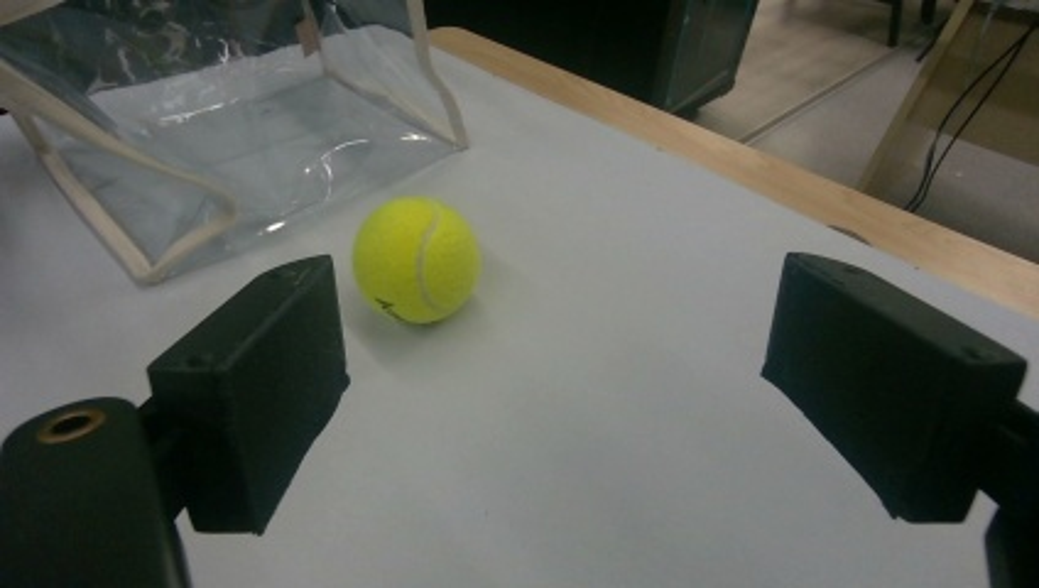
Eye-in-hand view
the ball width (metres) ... 0.07
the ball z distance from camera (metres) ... 0.26
